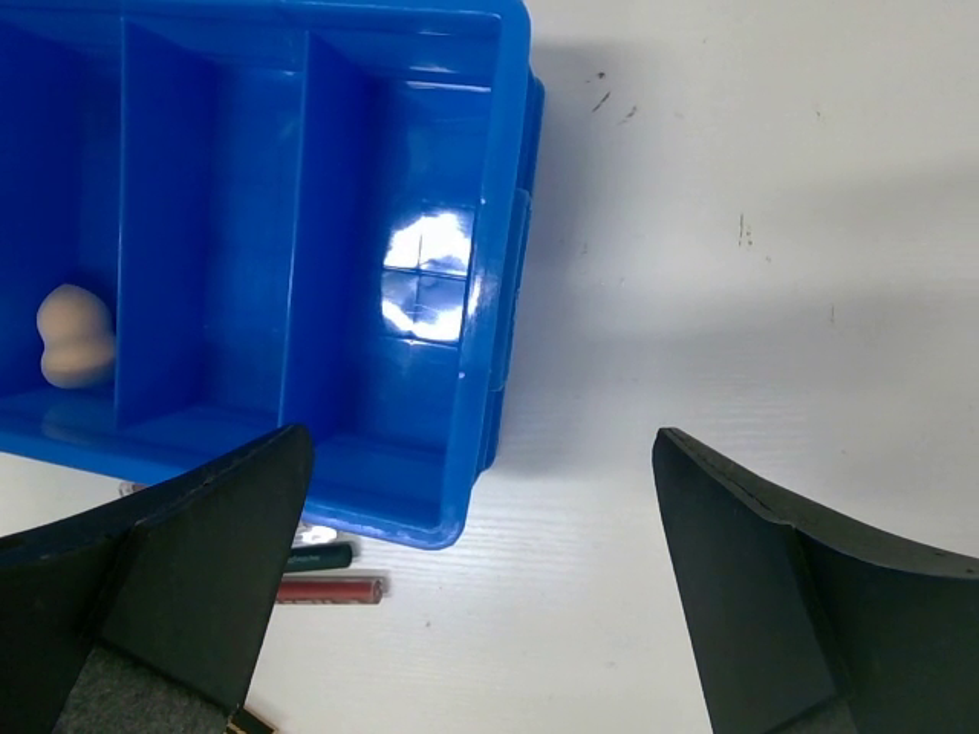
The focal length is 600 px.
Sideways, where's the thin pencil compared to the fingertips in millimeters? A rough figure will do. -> 90 mm to the left, approximately.
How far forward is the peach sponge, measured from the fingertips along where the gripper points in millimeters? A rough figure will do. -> Approximately 122 mm.
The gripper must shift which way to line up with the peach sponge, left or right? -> Left, as far as I can tell.
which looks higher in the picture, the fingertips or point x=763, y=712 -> The fingertips are higher in the picture.
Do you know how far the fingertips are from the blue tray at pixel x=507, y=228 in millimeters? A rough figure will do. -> Estimated at 86 mm.
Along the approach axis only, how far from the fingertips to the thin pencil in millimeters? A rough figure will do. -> 36 mm.
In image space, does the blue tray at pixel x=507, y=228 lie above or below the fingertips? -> The blue tray at pixel x=507, y=228 appears above the fingertips in the photo.
